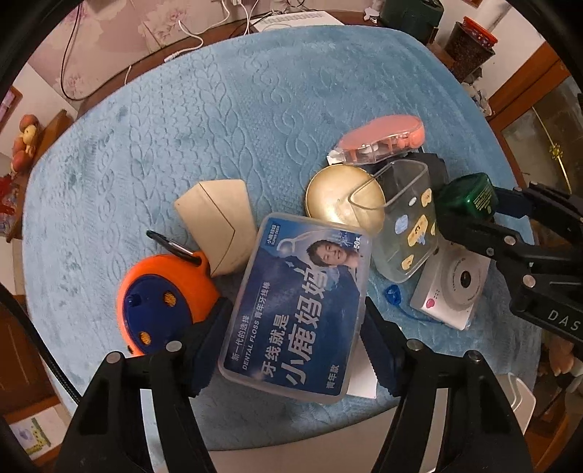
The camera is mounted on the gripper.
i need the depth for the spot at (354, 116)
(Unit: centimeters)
It's 16.0cm away.
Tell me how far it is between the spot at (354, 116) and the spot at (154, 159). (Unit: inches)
I get 6.7in.
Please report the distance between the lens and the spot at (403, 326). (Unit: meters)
Approximately 0.140m.
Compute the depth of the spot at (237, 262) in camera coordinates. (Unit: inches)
I'd say 4.8in.
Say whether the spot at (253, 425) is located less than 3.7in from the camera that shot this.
no
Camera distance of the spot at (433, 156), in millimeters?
It's roughly 135mm from the lens.
